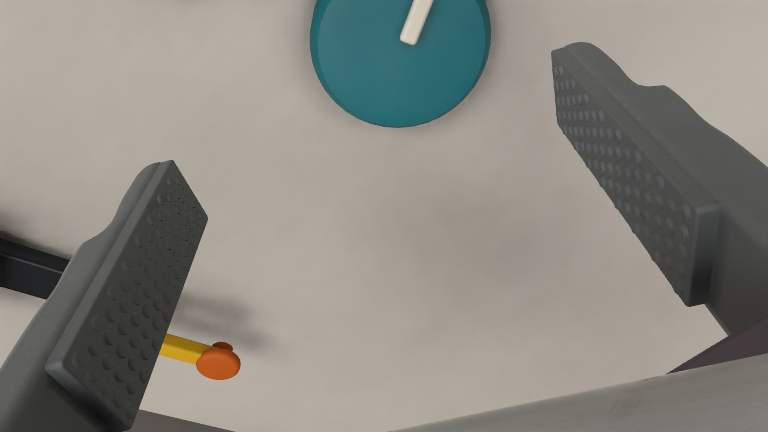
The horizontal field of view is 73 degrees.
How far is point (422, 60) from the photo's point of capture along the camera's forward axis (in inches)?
9.35

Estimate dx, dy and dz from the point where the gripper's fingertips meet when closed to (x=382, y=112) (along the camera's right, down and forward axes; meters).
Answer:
(0.005, -0.030, 0.107)

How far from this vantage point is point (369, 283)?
351 millimetres

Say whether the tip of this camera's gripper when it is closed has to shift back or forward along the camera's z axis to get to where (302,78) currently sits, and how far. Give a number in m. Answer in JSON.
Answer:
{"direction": "forward", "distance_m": 0.119}

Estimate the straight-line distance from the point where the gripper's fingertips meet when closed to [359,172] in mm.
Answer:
154

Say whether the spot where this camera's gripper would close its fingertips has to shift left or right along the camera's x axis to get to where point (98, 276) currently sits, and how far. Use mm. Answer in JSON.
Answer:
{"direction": "left", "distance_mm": 54}

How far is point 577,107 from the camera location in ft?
0.399

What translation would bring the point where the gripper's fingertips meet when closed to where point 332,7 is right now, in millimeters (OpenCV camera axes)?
(-17, -69, 78)

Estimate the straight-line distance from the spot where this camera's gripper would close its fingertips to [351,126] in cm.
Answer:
13.9

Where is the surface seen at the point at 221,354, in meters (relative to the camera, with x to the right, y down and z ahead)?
(-0.103, 0.088, 0.329)

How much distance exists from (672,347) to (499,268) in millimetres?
176

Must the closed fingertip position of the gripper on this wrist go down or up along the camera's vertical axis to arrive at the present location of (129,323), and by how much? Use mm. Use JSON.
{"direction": "down", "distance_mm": 43}

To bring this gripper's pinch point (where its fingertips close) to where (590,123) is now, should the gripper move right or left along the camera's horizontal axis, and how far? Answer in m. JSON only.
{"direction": "right", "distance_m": 0.051}

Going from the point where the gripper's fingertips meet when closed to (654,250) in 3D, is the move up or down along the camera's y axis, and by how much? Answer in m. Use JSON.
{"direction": "down", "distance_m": 0.027}

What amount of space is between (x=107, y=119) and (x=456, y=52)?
18.2 cm

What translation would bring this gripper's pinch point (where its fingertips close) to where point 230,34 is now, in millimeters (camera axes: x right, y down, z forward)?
(-68, -66, 104)

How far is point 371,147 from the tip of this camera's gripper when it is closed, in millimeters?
146

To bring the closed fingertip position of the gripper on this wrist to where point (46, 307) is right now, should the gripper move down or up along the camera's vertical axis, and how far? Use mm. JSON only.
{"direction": "down", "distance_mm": 39}

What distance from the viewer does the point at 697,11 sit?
0.834 feet

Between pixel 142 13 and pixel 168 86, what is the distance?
3.6cm
